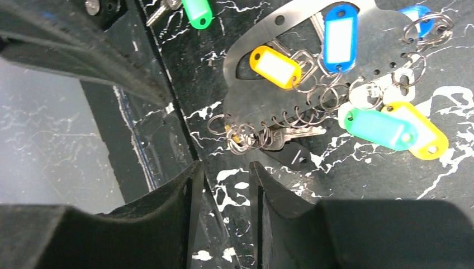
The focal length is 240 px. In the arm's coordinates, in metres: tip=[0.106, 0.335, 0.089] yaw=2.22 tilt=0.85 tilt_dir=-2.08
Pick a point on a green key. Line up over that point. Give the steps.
Green key: at (384, 130)
Where the gripper would land: (261, 148)
Error right in the image ≈ 0.092 m
Error up in the image ≈ 0.019 m
Image right, in the arm's axes = (cos(yaw), sin(yaw)) = (cos(2.22), sin(2.22)) = (-0.605, 0.797)
Image up, in the arm's axes = (-sin(yaw), cos(yaw)) = (-0.797, -0.605)
Move = error right * image right + error up * image up = 0.092 * (-0.605, 0.797) + 0.019 * (-0.797, -0.605) = (-0.071, 0.062) m
Target = tip + move = (0.106, 0.335) + (-0.071, 0.062) = (0.035, 0.397) m
Length of the move = sqrt((-0.071)^2 + 0.062^2) = 0.094 m
Lined up before the move (within 0.02 m)? 0.094 >= 0.02, so no
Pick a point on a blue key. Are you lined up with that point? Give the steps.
Blue key: at (340, 47)
Where the gripper would land: (261, 148)
Error right in the image ≈ 0.061 m
Error up in the image ≈ 0.078 m
Image right, in the arm's axes = (cos(yaw), sin(yaw)) = (cos(2.22), sin(2.22)) = (-0.605, 0.797)
Image up, in the arm's axes = (-sin(yaw), cos(yaw)) = (-0.797, -0.605)
Move = error right * image right + error up * image up = 0.061 * (-0.605, 0.797) + 0.078 * (-0.797, -0.605) = (-0.099, 0.001) m
Target = tip + move = (0.106, 0.335) + (-0.099, 0.001) = (0.007, 0.336) m
Length of the move = sqrt((-0.099)^2 + 0.001^2) = 0.099 m
Lined up (within 0.02 m)? 0.099 >= 0.02, so no
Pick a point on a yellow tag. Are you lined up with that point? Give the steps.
Yellow tag: at (429, 148)
Where the gripper would land: (261, 148)
Error right in the image ≈ 0.121 m
Error up in the image ≈ 0.006 m
Image right, in the arm's axes = (cos(yaw), sin(yaw)) = (cos(2.22), sin(2.22)) = (-0.605, 0.797)
Image up, in the arm's axes = (-sin(yaw), cos(yaw)) = (-0.797, -0.605)
Move = error right * image right + error up * image up = 0.121 * (-0.605, 0.797) + 0.006 * (-0.797, -0.605) = (-0.078, 0.093) m
Target = tip + move = (0.106, 0.335) + (-0.078, 0.093) = (0.028, 0.428) m
Length of the move = sqrt((-0.078)^2 + 0.093^2) = 0.121 m
Lined up (within 0.02 m)? 0.121 >= 0.02, so no
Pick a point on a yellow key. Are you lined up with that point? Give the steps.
Yellow key: at (270, 64)
Where the gripper would land: (261, 148)
Error right in the image ≈ 0.010 m
Error up in the image ≈ 0.070 m
Image right, in the arm's axes = (cos(yaw), sin(yaw)) = (cos(2.22), sin(2.22)) = (-0.605, 0.797)
Image up, in the arm's axes = (-sin(yaw), cos(yaw)) = (-0.797, -0.605)
Move = error right * image right + error up * image up = 0.010 * (-0.605, 0.797) + 0.070 * (-0.797, -0.605) = (-0.062, -0.034) m
Target = tip + move = (0.106, 0.335) + (-0.062, -0.034) = (0.044, 0.301) m
Length of the move = sqrt((-0.062)^2 + (-0.034)^2) = 0.071 m
Lined up (within 0.02 m)? 0.071 >= 0.02, so no
